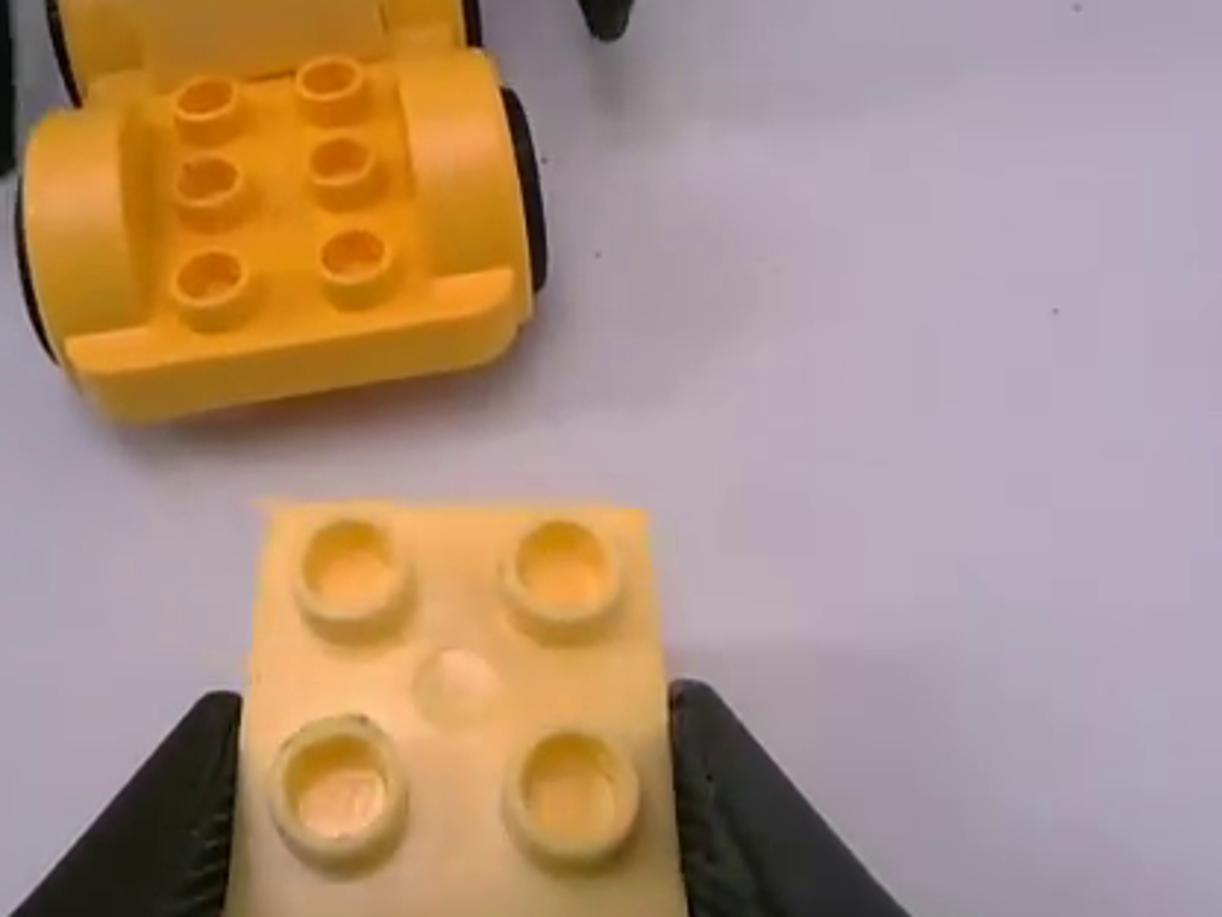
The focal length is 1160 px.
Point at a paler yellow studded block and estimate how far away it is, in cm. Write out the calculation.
Pixel: (456, 803)
Opposite edges: (242, 765), (668, 765)
Span in pixels = 668 − 242 = 426 px
Actual span ≈ 3.0 cm
Depth = focal length × actual span ÷ span in pixels = 1160 × 3.0 ÷ 426 = 8.2 cm
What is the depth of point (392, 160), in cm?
14.0
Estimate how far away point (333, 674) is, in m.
0.086
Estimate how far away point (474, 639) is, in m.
0.087
